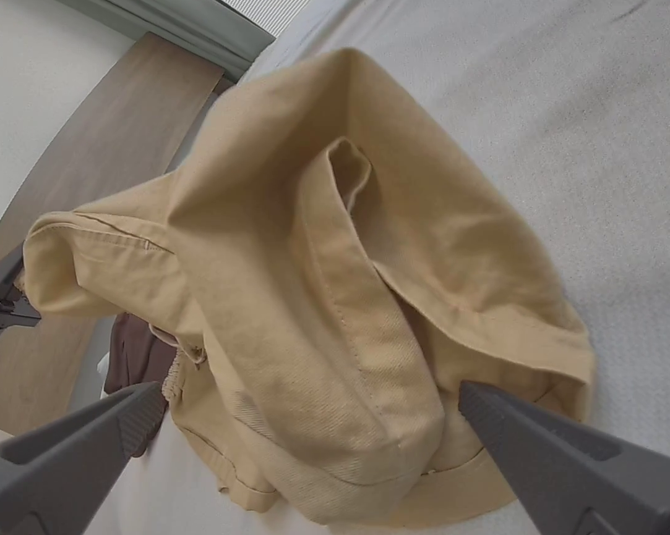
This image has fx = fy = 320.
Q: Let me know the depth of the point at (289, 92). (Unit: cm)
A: 9.8 centimetres
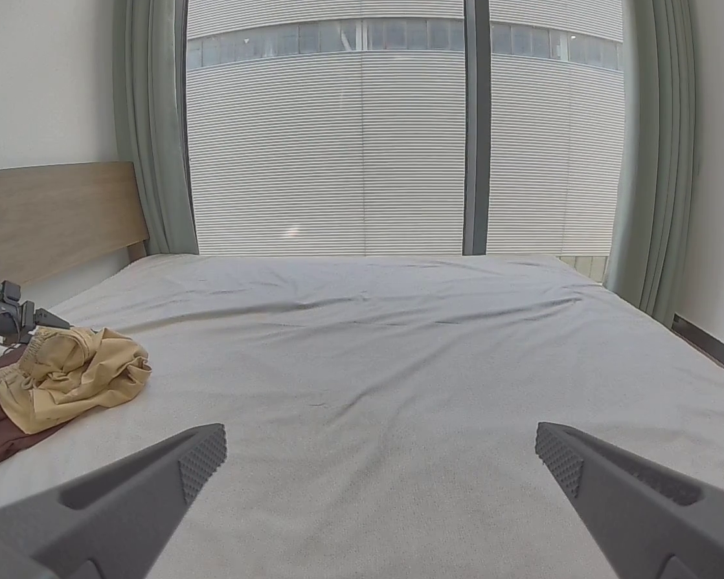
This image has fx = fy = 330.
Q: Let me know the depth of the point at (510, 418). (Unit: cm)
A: 49.3 centimetres
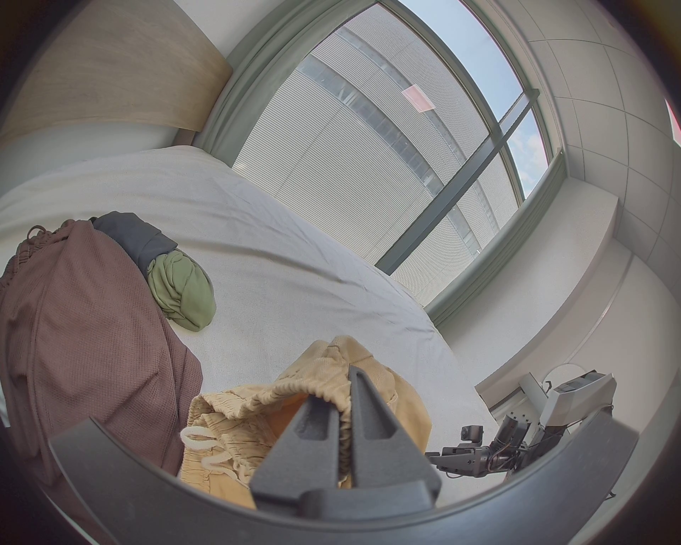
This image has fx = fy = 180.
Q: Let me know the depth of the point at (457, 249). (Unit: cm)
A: 157.6 centimetres
